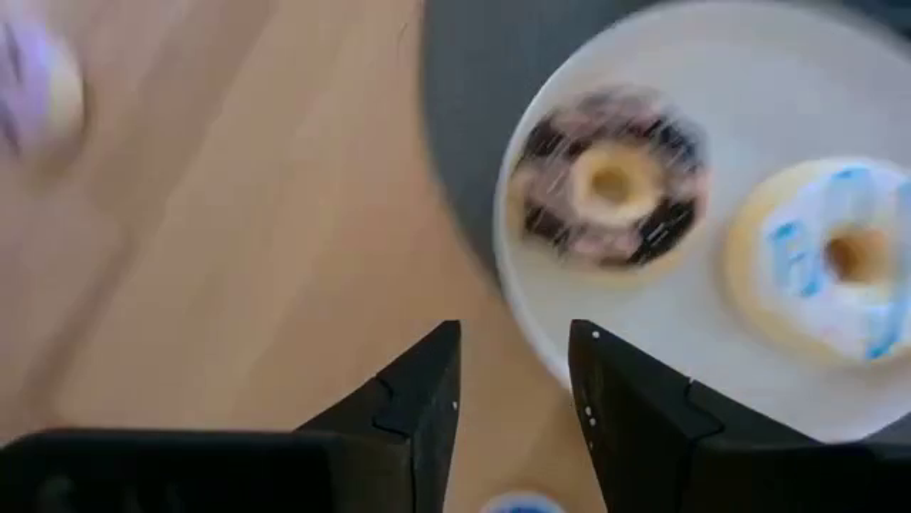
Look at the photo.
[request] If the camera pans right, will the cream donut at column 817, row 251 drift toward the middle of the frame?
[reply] yes
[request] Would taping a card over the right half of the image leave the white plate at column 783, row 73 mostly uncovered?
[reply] no
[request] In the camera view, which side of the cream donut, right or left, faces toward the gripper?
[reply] left
